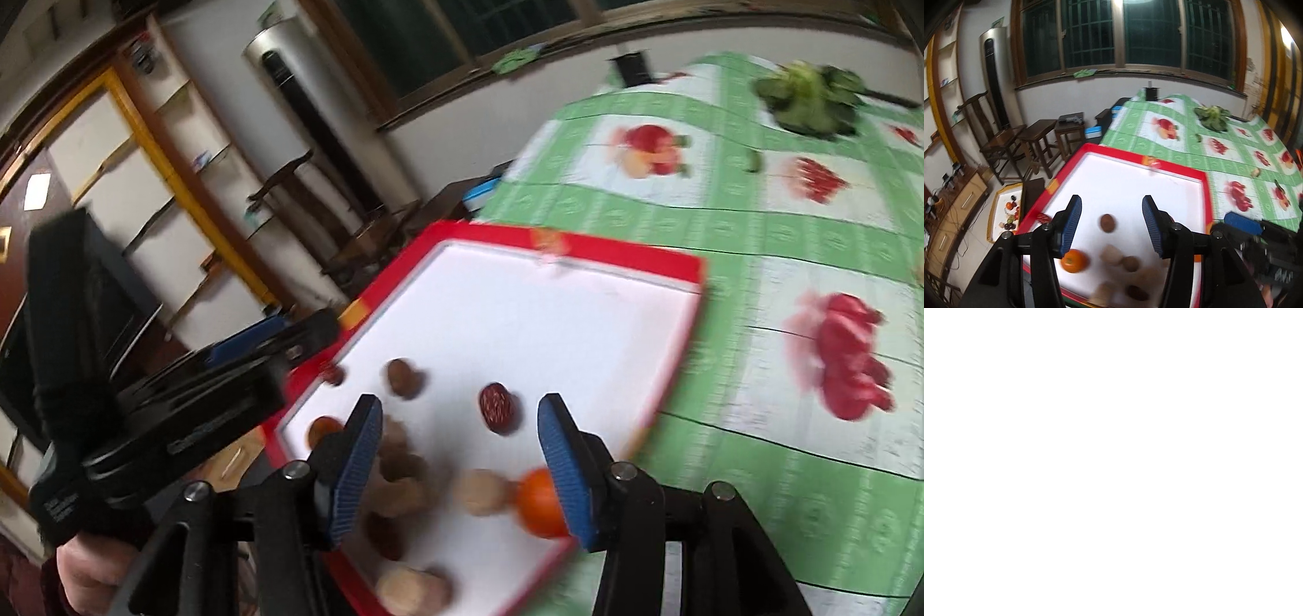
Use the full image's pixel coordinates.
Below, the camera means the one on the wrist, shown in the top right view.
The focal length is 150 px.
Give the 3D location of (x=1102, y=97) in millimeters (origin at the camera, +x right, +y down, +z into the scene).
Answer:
(-97, -617, 1351)

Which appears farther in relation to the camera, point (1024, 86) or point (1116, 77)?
point (1024, 86)

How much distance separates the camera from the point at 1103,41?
45.59 inches

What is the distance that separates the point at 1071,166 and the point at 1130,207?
12.7 centimetres

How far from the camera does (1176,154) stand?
33.9 cm

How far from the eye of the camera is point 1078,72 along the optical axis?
1.205m

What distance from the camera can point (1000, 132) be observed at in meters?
1.233

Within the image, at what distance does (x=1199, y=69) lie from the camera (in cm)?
110.8

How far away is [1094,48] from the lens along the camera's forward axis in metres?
1.222

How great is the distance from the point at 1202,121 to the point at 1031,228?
60.0 centimetres

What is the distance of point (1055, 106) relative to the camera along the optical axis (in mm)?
1502

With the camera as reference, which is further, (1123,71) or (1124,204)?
(1123,71)

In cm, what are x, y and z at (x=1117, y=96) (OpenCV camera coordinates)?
(5.1, -61.7, 131.2)

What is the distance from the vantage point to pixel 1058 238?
70mm

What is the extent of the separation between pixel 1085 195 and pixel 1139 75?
4.157ft

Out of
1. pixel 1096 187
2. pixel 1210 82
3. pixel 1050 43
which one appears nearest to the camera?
pixel 1096 187

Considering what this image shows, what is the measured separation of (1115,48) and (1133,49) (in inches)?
7.12
